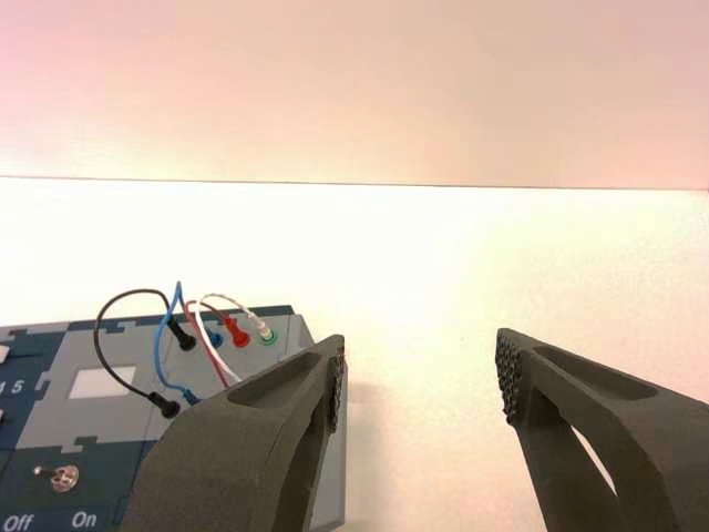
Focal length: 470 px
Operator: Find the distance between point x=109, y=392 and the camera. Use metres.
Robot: 0.386 m.
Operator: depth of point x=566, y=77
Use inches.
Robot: 17.9 in.
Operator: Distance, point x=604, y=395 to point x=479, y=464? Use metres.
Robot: 0.335 m.
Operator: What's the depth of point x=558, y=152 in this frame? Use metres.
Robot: 0.523 m.
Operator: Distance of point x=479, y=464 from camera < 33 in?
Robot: Yep.
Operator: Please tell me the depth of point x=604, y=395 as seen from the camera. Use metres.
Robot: 0.087 m.
